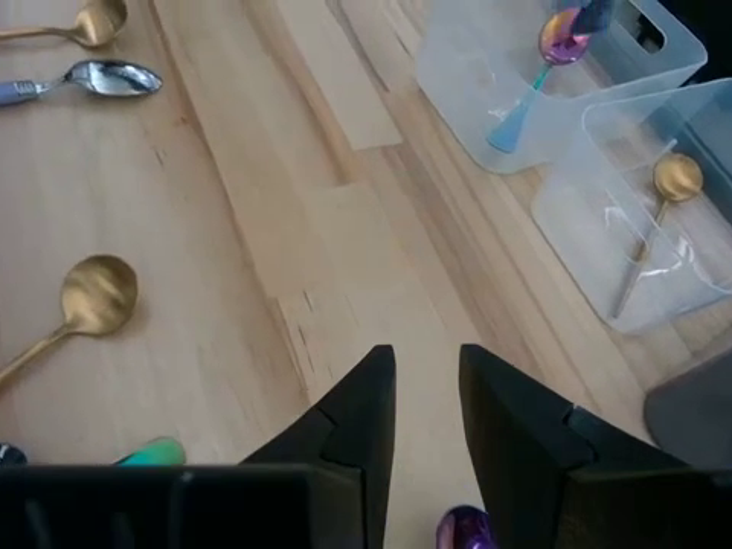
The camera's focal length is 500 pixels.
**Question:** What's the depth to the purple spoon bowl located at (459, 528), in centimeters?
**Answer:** 21.3 cm

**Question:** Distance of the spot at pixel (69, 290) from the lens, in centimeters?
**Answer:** 24.7 cm

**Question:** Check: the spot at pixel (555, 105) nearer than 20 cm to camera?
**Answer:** No

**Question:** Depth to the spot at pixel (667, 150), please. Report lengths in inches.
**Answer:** 16.7 in

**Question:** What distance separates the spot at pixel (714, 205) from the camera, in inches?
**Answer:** 16.1 in

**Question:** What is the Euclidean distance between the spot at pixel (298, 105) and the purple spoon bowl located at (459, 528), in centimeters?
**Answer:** 28.6 cm

